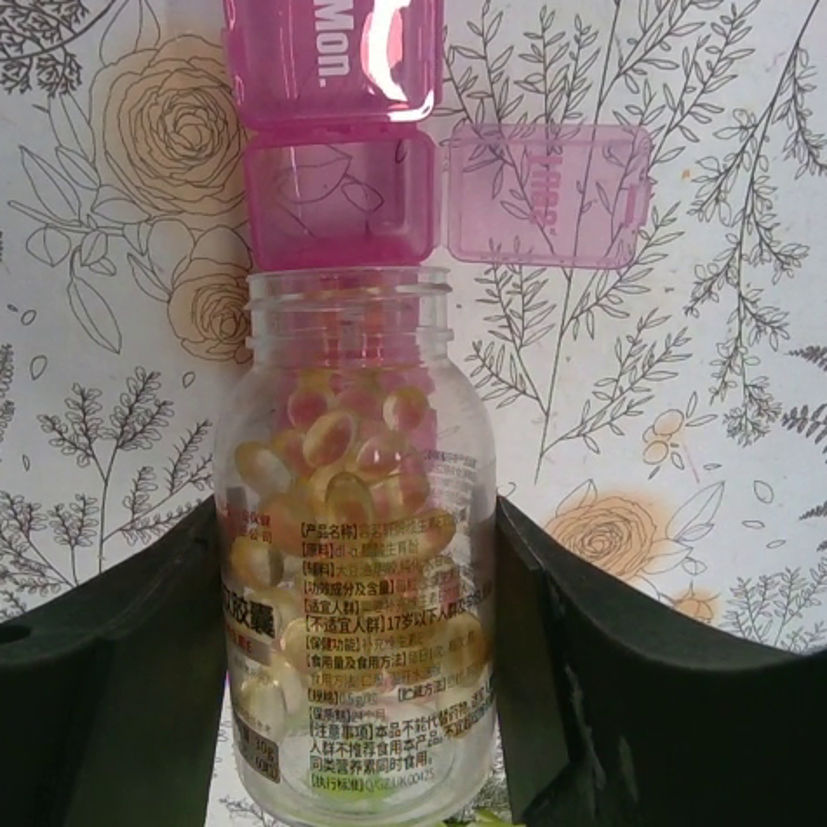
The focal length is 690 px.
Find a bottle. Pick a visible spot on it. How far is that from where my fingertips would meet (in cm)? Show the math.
Where the fingertips would meet: pixel (363, 505), depth ≈ 14.9 cm
Bottle: pixel (356, 469), depth ≈ 10.8 cm
Ahead = object depth - fingertip depth = 10.8 - 14.9 = -4.1 cm
Right of the fingertips ≈ -0.1 cm
Down from the fingertips ≈ -1.1 cm
Total distance = √(ahead² + right² + down²) = √((-4.1)² + (-0.1)² + (-1.1)²) = 4.2 cm
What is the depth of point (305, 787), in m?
0.112
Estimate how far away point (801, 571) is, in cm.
24.4
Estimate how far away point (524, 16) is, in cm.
14.6
